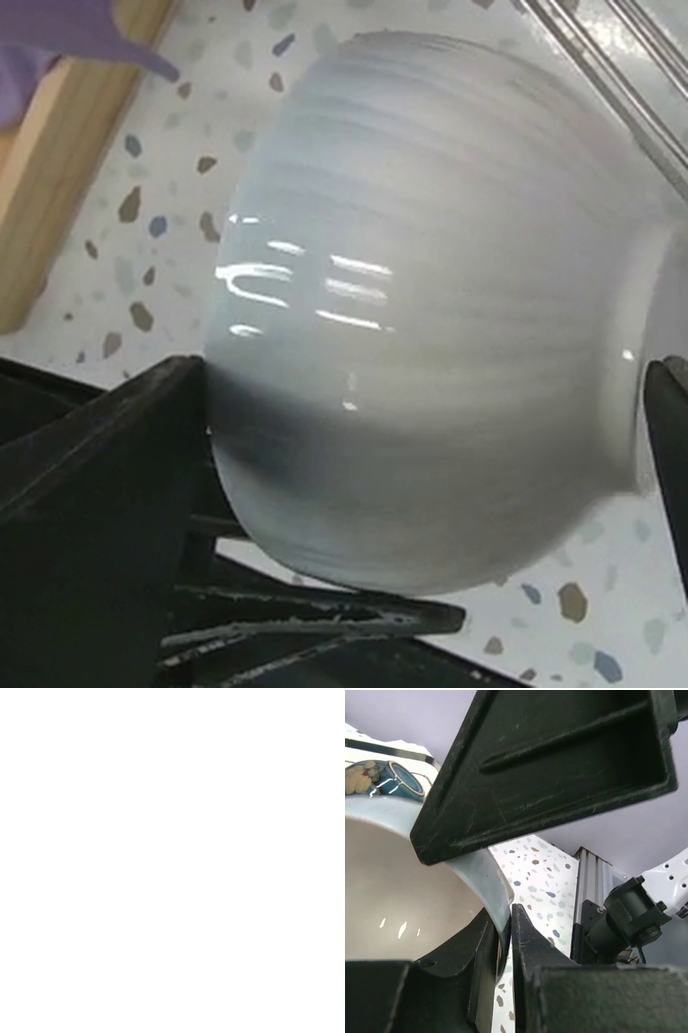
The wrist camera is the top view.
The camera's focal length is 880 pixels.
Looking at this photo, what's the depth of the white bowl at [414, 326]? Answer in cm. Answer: Looks like 13 centimeters.
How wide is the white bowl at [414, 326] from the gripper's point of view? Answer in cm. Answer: 7 centimeters
